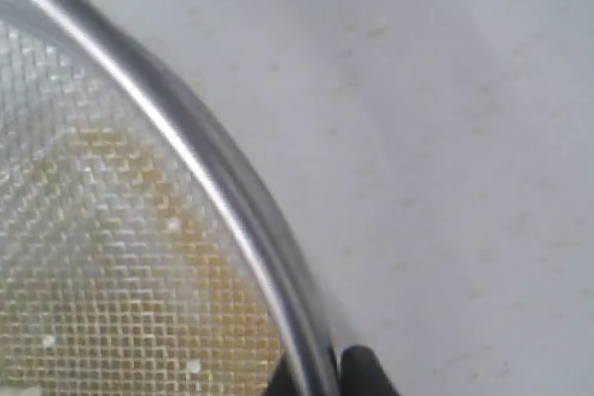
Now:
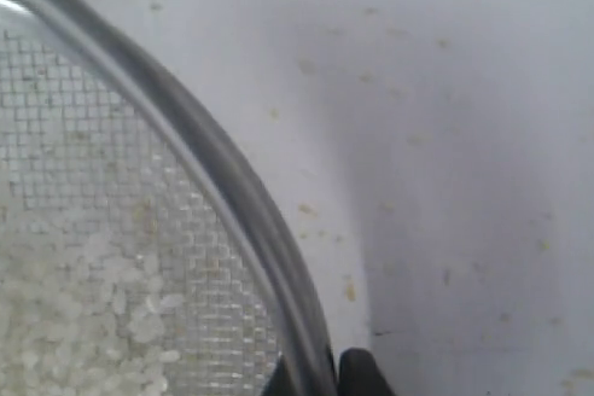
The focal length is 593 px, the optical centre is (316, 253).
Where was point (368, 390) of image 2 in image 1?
on the gripper
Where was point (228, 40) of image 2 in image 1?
out of view
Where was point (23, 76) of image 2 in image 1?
out of view
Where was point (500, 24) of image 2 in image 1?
out of view
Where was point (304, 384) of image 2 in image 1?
on the gripper
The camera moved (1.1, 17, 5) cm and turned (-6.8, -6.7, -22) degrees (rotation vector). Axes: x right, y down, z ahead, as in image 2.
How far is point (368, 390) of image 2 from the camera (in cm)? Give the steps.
In image 1: it moves with the camera, so can't triangulate
Depth by eye: about 10.0 cm
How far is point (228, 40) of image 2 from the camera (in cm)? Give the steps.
In image 1: out of view, so can't triangulate
Depth by eye: about 14.6 cm
